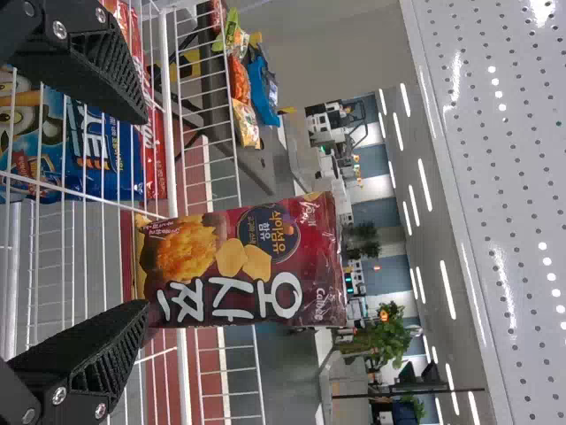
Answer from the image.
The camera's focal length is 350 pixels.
> Compute the depth of the spot at pixel column 493, row 181 in camera coordinates. A rough figure will do.
~0.38 m
> Compute the depth of the spot at pixel column 510, row 110 in camera coordinates. A rough figure will do.
~0.39 m
> Compute the depth of the spot at pixel column 547, row 216 in camera coordinates. A rough figure will do.
~0.36 m
> Compute the depth of the spot at pixel column 292, row 74 in camera coordinates. A rough figure will do.
~2.15 m
> Compute the depth of the spot at pixel column 33, row 142 in camera coordinates. A rough figure will do.
~0.40 m
> Compute the depth of the spot at pixel column 473, row 320 in camera coordinates. A rough figure will do.
~0.36 m
> How far into the scene is the spot at pixel column 172, row 296, counting from the camera? A rough figure will do.
~0.36 m
